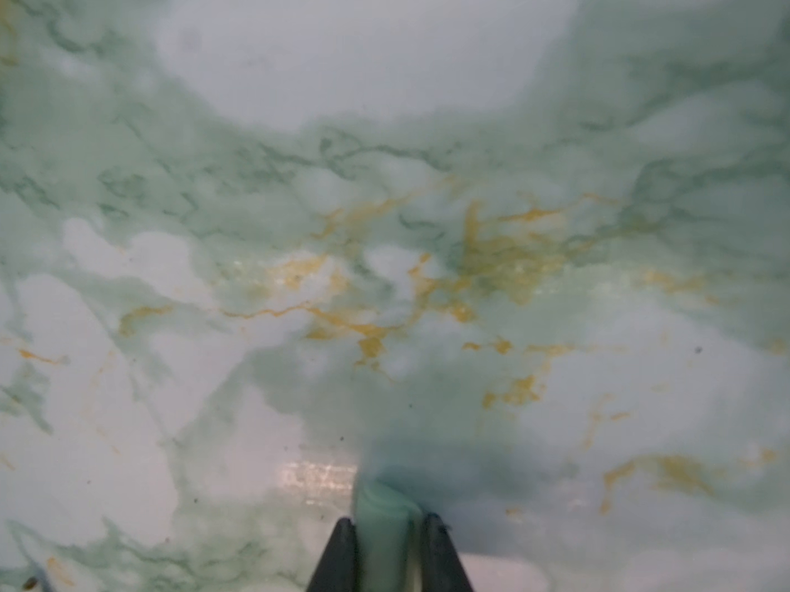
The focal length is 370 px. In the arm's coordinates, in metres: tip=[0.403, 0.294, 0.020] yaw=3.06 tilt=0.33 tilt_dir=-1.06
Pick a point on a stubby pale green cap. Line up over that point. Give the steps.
Stubby pale green cap: at (383, 578)
Spot straight below the gripper: (380, 536)
Gap right in the picture ≈ 0.002 m
Gap up in the picture ≈ -0.002 m
Picture right, in the arm's axes = (cos(yaw), sin(yaw)) = (cos(3.06), sin(3.06)) = (-0.997, 0.082)
Picture up, in the arm's axes = (-sin(yaw), cos(yaw)) = (-0.082, -0.997)
Move = gap right × picture right + gap up × picture up = 0.002 × (-0.997, 0.082) + (-0.002) × (-0.082, -0.997) = (-0.002, 0.002) m
New position = tip + move = (0.403, 0.294) + (-0.002, 0.002) = (0.401, 0.296) m
Length of the move = √((-0.002)² + 0.002²) = 0.003 m
Lined up to begin with (within 0.02 m)? 0.003 < 0.02, so yes
